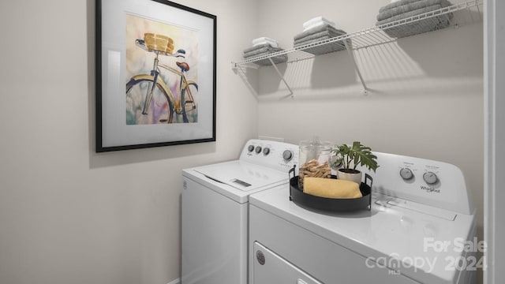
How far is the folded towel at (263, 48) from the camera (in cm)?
175.3
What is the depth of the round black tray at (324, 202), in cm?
92.5
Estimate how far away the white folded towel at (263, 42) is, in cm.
176.2
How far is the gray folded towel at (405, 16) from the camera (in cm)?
101.4
